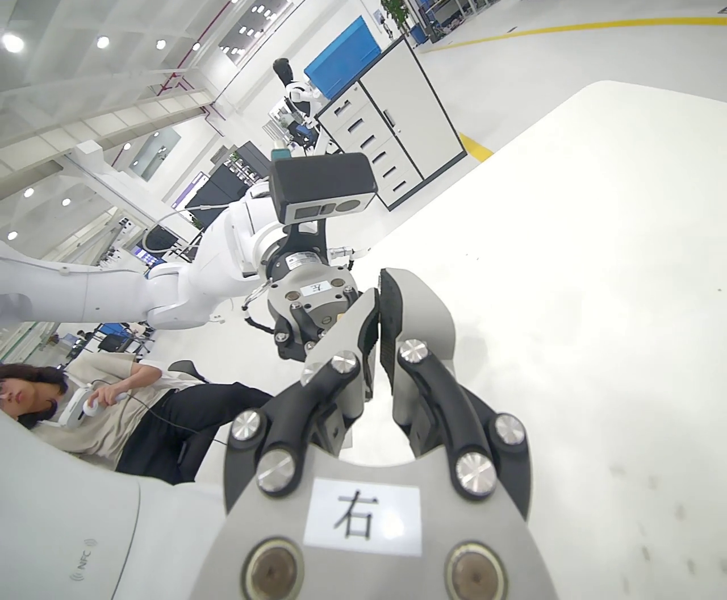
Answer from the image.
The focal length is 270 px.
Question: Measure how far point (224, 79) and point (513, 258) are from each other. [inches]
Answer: 296.4 inches

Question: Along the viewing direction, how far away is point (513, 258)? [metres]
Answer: 0.346 metres

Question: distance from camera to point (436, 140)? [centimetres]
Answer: 196.5 centimetres

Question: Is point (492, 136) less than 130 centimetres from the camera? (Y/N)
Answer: N

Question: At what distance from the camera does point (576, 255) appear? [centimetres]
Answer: 29.0 centimetres

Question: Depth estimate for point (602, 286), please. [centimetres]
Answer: 25.5 centimetres

